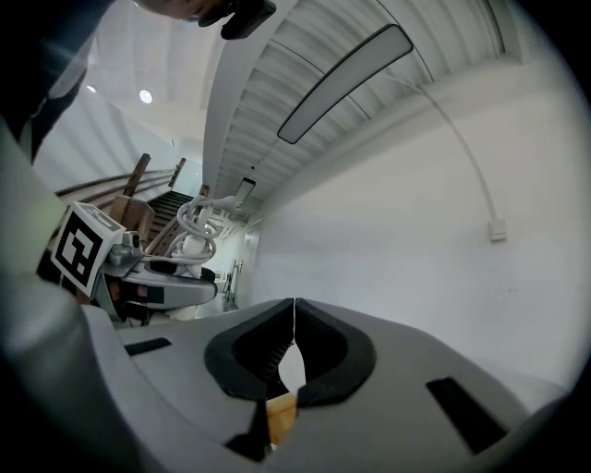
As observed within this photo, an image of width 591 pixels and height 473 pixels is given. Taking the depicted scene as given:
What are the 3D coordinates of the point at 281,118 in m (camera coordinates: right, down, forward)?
(-0.128, -0.989, 0.953)

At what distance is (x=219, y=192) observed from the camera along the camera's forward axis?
2.345 m

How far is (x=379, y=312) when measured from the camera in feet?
1.921

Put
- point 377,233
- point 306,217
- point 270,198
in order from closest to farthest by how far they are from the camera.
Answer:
1. point 377,233
2. point 306,217
3. point 270,198

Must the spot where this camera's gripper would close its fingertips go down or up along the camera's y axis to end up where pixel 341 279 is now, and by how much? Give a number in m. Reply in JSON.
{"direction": "down", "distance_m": 0.213}

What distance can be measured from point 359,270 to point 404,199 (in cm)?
45.0

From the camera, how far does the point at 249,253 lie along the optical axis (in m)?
2.495

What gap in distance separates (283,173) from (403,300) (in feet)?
5.780

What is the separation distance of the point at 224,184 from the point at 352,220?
208.2 centimetres

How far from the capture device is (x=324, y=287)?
92.9 cm

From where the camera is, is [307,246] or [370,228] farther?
[307,246]

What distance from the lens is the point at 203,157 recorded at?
4.124 feet

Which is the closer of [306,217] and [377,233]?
[377,233]

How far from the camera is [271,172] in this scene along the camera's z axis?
170.5cm

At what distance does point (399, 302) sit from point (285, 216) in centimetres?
137.2

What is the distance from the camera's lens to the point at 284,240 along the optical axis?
1.521 m

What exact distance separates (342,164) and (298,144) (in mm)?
526

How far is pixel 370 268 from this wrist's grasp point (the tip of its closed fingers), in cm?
71.8

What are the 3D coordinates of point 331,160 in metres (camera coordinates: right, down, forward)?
(0.313, -0.680, 1.120)

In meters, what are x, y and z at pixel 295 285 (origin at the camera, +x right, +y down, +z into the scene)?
(-0.013, 0.437, 1.207)

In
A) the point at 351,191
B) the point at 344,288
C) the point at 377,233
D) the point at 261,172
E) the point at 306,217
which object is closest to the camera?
the point at 377,233

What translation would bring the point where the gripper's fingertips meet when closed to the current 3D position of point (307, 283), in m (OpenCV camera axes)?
(0.092, 0.317, 0.979)

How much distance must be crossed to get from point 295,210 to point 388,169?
0.975 meters

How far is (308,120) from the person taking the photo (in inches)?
28.30

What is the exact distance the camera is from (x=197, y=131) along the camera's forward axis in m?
2.901

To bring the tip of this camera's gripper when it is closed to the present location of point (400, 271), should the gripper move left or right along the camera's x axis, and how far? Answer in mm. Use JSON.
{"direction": "right", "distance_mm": 493}

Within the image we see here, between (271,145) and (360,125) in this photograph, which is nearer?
(360,125)
